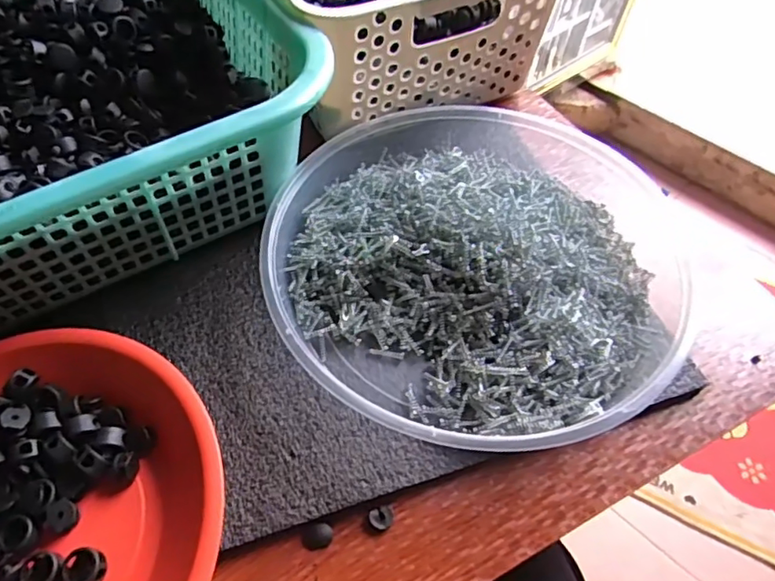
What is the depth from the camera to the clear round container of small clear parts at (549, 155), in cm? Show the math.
Opposite edges: (260, 284), (693, 284)
Physical size across the view ≈ 26.0 cm
Size in the image = 693 - 260 = 433 px
Focal length ≈ 560 px
Distance from the camera = focal length · physical size / size in the image = 560 · 26.0 / 433 = 33.6 cm
